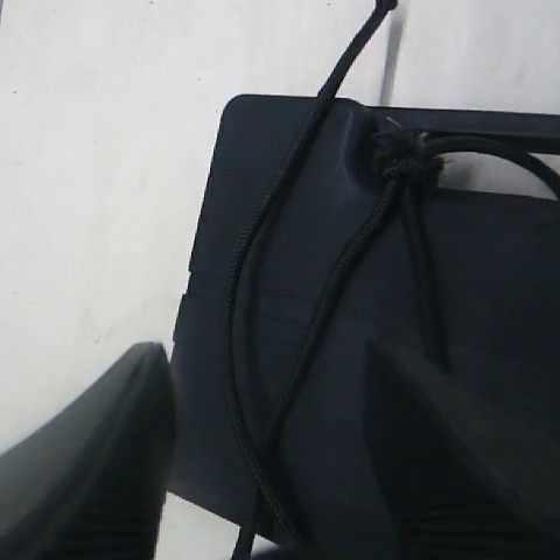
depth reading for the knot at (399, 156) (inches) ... 9.8
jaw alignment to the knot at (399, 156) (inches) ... right by 2.3, up by 0.9
